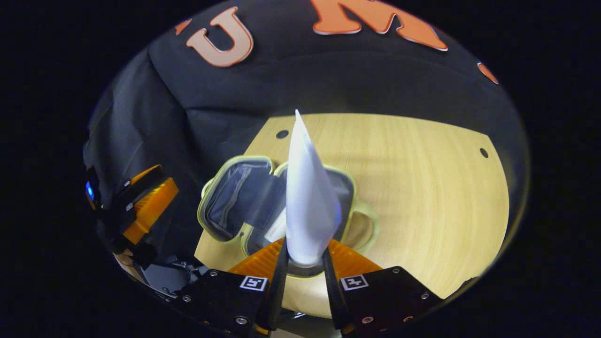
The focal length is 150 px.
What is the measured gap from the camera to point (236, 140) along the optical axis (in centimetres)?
62.8

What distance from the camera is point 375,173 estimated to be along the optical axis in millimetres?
394

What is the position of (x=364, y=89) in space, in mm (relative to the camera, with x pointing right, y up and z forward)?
(206, 309, 390)

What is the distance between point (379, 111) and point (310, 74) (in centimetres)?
30.8

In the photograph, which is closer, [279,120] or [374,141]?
[374,141]

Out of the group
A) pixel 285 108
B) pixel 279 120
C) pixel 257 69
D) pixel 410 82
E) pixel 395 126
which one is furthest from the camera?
pixel 279 120

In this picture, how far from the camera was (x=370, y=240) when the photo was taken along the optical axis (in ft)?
0.877

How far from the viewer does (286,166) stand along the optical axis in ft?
1.333

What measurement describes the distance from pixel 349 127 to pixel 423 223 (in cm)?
45.0

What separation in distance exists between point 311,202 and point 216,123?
640 mm

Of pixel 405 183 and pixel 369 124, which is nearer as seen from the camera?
pixel 405 183

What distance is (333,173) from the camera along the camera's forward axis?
0.368 m

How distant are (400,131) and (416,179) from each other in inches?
8.90

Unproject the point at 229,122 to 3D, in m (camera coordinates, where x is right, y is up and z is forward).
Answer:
(-0.301, 0.242, 0.554)

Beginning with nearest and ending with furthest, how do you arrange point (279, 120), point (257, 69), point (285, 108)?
point (257, 69) < point (285, 108) < point (279, 120)

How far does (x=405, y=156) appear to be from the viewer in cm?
39.0

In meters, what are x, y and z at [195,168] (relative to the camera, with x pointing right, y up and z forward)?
(-0.511, 0.025, 0.599)

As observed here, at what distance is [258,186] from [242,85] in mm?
394

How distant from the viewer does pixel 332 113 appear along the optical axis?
0.583 m

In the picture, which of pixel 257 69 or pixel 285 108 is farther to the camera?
pixel 285 108

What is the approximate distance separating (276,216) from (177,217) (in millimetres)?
469

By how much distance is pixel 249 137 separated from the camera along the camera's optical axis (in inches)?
25.39

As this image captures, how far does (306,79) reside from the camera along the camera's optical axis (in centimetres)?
40.1
